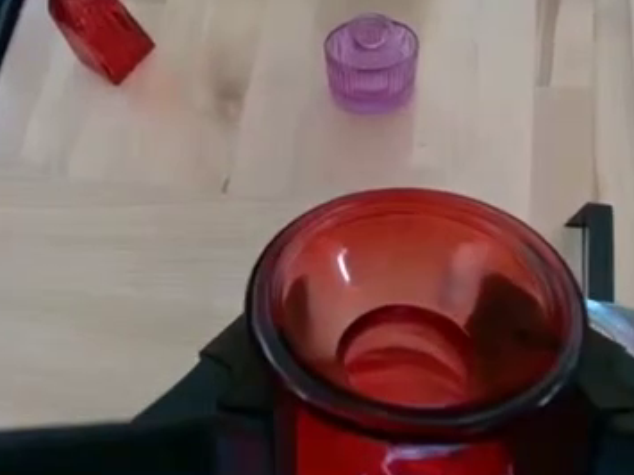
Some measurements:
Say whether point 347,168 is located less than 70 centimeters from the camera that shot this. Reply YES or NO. YES
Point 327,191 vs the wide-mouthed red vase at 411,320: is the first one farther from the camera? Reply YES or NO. YES
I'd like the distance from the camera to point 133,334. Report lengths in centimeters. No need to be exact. 30 centimeters
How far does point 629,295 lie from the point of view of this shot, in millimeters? 416 millimeters
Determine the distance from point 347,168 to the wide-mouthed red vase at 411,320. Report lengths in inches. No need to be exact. 15 inches
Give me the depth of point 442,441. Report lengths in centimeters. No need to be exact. 8 centimeters
